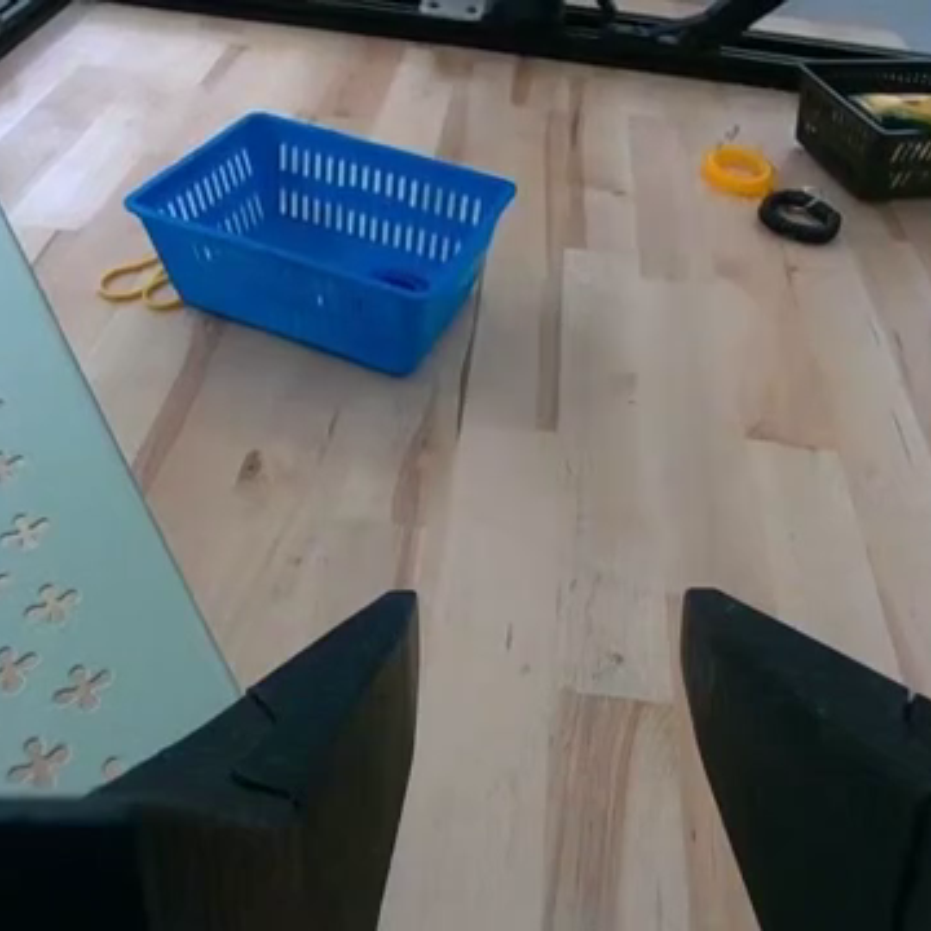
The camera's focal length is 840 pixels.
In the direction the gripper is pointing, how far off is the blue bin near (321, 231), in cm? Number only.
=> 37.6
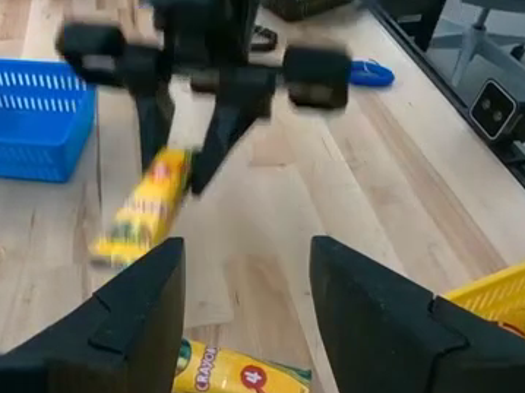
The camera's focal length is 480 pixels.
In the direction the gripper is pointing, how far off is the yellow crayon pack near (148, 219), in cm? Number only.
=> 13.2
